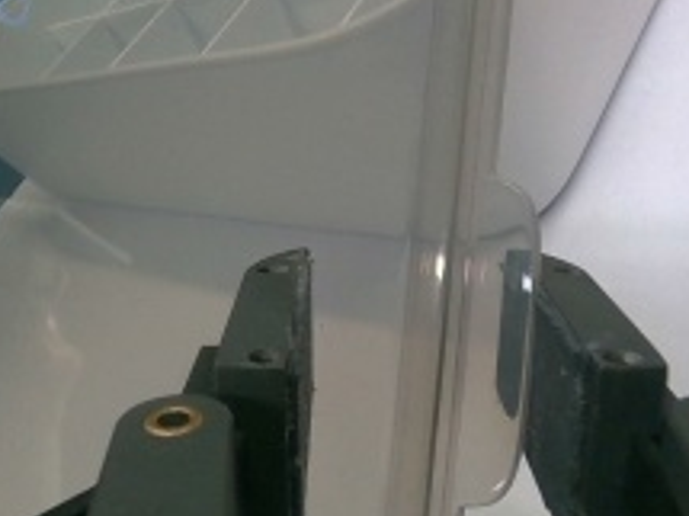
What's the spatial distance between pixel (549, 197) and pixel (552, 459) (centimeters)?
11.7 cm.
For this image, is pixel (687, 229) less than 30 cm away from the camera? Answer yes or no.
Yes.
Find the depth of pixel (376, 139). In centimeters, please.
17.4 cm.
